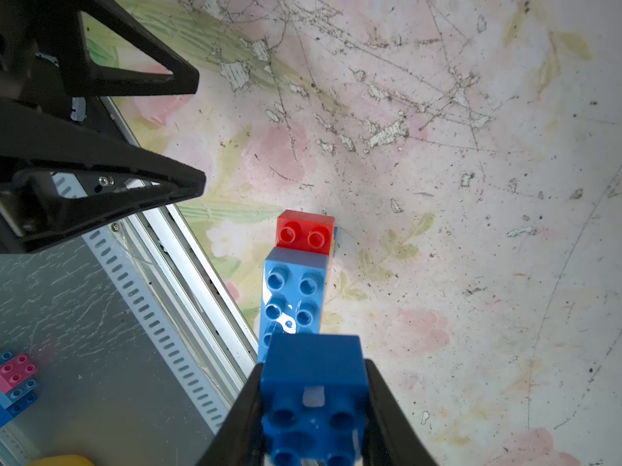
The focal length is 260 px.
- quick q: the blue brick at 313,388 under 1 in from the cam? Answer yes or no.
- no
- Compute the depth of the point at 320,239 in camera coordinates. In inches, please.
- Somewhere near 5.7 in.
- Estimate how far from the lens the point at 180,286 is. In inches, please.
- Roughly 12.2 in from the viewpoint.
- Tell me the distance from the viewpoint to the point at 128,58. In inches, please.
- Looks like 9.8 in.
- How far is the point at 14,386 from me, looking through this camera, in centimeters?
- 36.2 cm from the camera.
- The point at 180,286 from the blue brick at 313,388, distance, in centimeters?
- approx 28.1 cm
